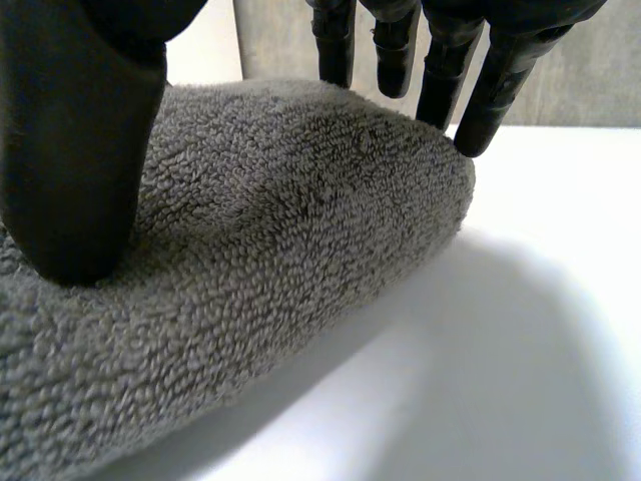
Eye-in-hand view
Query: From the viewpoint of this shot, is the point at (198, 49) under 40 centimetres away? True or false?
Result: false
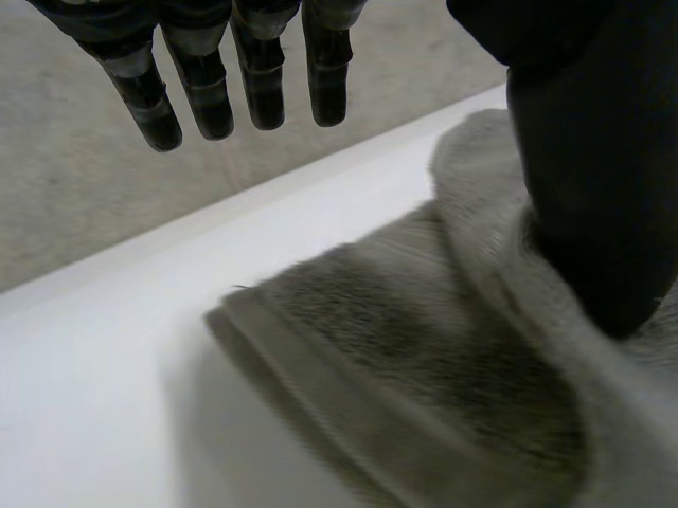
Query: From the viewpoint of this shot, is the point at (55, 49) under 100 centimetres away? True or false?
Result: true
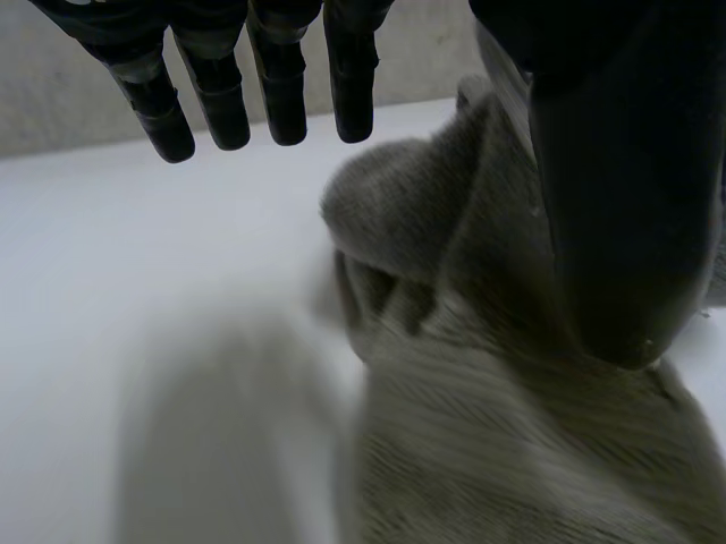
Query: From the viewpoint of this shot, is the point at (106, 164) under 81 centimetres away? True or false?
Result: true
